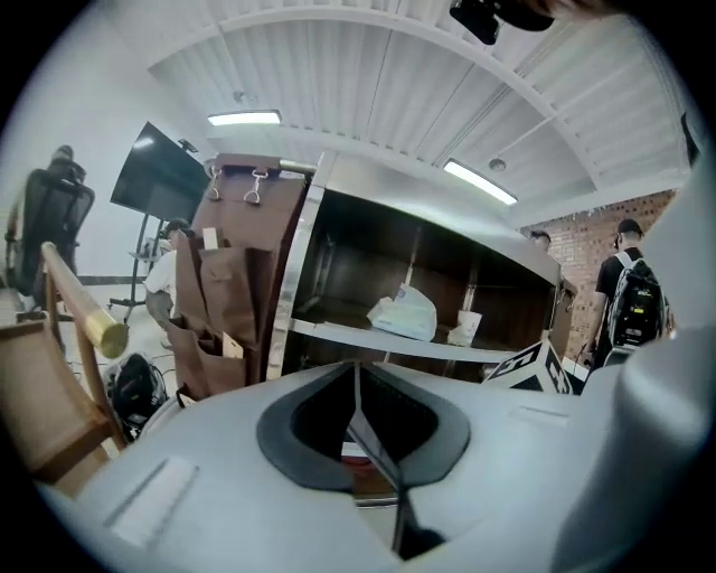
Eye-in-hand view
1. what depth is the point at (379, 144) at
Use centimetres.
205.2
2. what depth is the point at (439, 356) at
Use centimetres.
31.8
3. what depth is the point at (327, 141) at
Use centimetres.
201.9
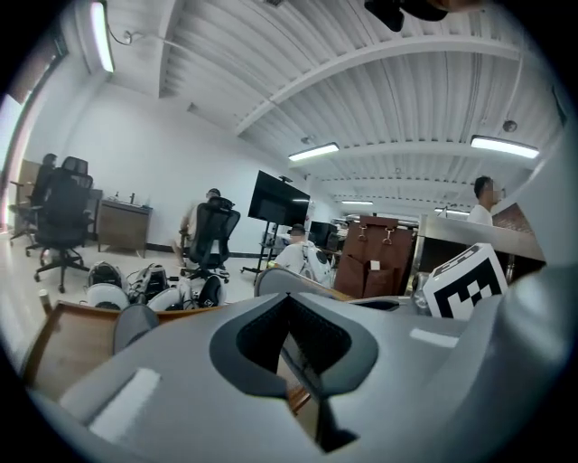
4. what depth is the point at (225, 153) at
Use centimetres.
244.8
5. what depth is the point at (278, 107) at
Use centimetres.
165.5
6. what depth is the point at (168, 250) at
Use centimetres.
194.1
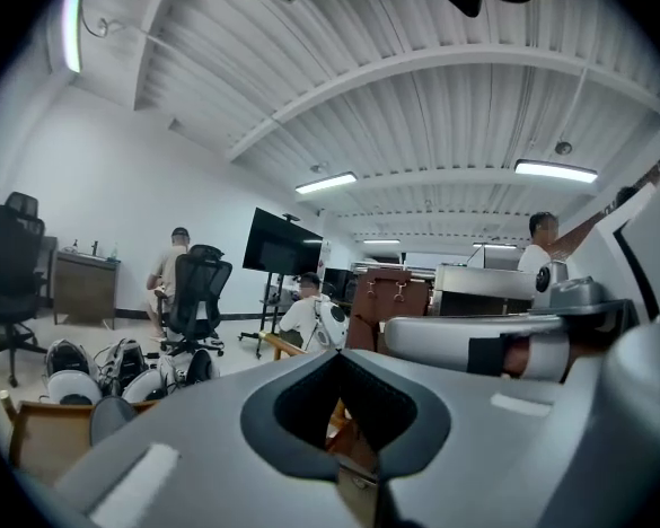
7. what depth is the point at (288, 352) at
Use centimetres.
43.6
8. what depth is the point at (293, 214) at
Use centimetres.
376.1
9. what depth is the point at (187, 270) at
Use centimetres.
114.2
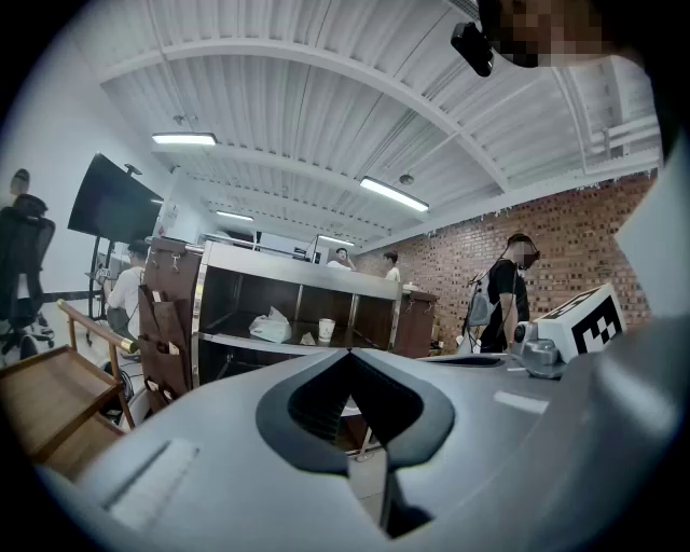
10. what depth is the point at (221, 361) at
Use centimetres.
66.5
11. what depth is the point at (346, 163) at
Use centimetres.
224.9
12. what depth is the point at (409, 185) at
Use centimetres.
248.7
